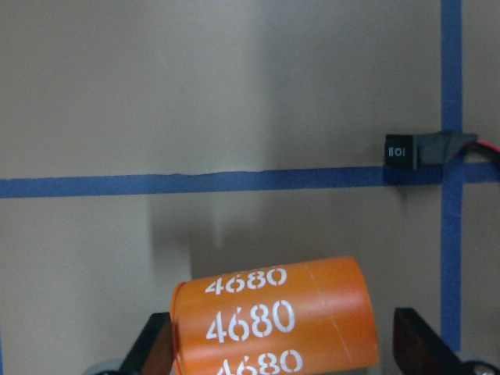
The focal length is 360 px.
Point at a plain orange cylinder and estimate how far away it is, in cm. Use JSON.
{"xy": [299, 318], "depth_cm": 13.8}
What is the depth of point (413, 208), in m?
0.179
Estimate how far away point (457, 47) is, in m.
0.174
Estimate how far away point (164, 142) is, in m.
0.184
